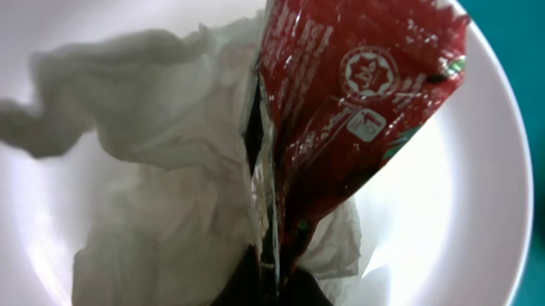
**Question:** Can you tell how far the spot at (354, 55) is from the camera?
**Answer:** About 8.2 cm.

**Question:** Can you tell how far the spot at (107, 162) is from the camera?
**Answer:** About 11.7 cm.

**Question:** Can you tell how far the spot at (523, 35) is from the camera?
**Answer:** About 9.4 cm.

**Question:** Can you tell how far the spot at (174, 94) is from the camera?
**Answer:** About 11.3 cm.

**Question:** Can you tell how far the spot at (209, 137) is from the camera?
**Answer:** About 11.5 cm.

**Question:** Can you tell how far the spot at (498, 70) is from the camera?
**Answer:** About 9.6 cm.

